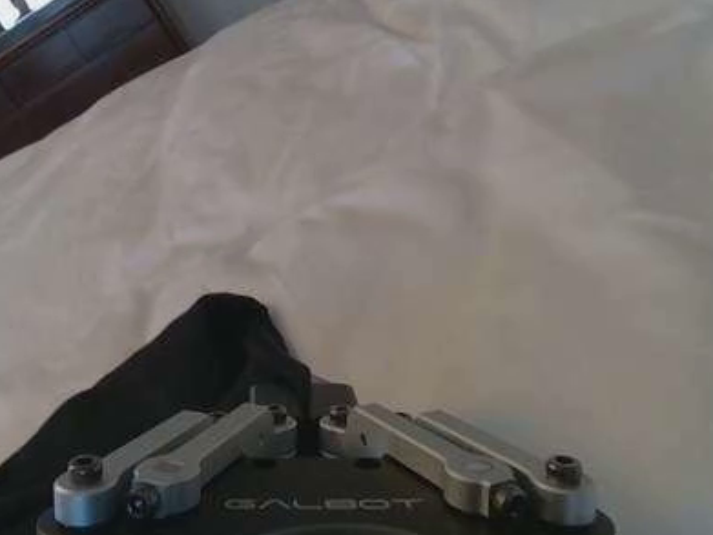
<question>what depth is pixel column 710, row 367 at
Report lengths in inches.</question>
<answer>approx. 9 in</answer>
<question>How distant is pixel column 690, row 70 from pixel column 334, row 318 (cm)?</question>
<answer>approx. 19 cm</answer>
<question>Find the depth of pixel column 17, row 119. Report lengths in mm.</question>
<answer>approx. 2913 mm</answer>
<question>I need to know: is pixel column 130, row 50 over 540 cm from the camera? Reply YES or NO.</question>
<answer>NO</answer>
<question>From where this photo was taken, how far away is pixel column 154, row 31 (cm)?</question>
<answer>approx. 290 cm</answer>
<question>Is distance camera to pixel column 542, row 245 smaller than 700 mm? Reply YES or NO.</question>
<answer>YES</answer>
